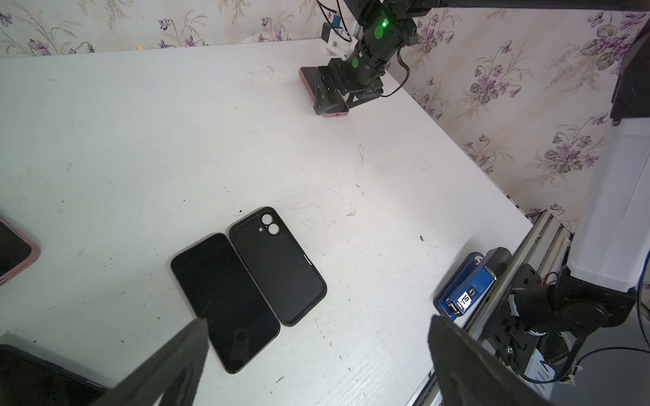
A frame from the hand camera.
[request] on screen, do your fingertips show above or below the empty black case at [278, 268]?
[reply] The fingertips appear below the empty black case at [278, 268] in the image.
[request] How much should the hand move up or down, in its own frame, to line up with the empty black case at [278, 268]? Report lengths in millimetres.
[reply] It's 135 millimetres down.
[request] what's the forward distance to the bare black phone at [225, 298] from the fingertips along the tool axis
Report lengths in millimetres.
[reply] About 138 millimetres.
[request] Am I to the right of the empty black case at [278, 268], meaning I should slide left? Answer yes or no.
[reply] yes
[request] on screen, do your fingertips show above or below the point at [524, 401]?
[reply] In the 2D image, the fingertips are above the point at [524, 401].
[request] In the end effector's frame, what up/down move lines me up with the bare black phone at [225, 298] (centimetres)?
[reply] Go 14.1 centimetres down.
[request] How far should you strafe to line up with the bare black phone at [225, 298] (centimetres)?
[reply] Looks like 11.7 centimetres to the left.
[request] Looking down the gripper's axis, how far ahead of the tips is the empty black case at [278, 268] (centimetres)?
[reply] Roughly 18.2 centimetres.
